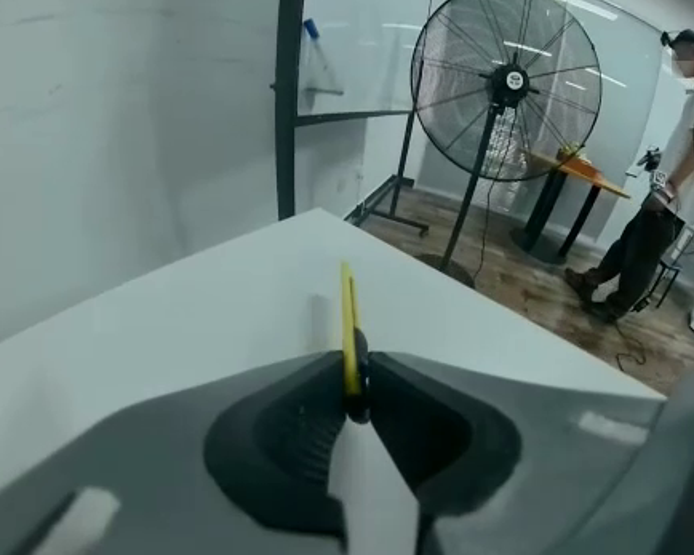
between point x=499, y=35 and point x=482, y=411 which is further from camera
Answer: Point x=499, y=35.
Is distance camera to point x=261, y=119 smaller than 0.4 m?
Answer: No.
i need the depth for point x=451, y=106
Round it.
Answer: 0.72 m.
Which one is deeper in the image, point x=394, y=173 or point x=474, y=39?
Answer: Point x=394, y=173.
